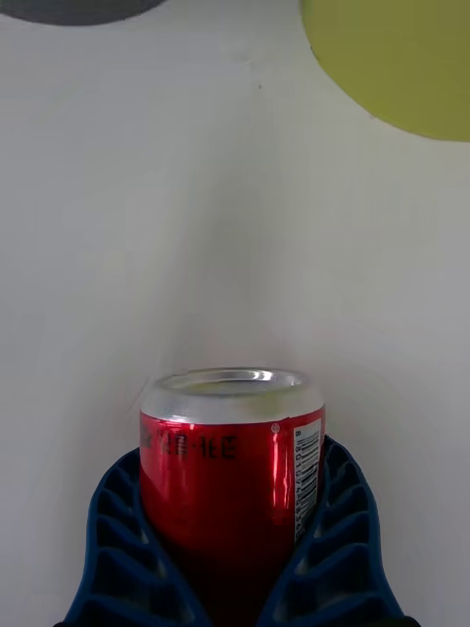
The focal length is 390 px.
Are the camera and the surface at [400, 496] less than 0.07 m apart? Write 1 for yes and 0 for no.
0
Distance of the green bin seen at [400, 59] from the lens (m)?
The range from the camera to the green bin seen at [400, 59] is 0.161 m.
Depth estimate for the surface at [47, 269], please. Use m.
Along the camera's viewing axis, the surface at [47, 269] is 0.162 m out.
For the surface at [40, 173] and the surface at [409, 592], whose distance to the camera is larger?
Between the surface at [40, 173] and the surface at [409, 592], the greater distance from the camera belongs to the surface at [40, 173].
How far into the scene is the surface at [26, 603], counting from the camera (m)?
The camera depth at the surface at [26, 603] is 0.136 m.
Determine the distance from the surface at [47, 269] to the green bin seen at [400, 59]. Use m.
The actual distance between the surface at [47, 269] and the green bin seen at [400, 59] is close to 0.174 m.
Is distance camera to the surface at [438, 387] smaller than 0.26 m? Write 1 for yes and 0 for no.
1
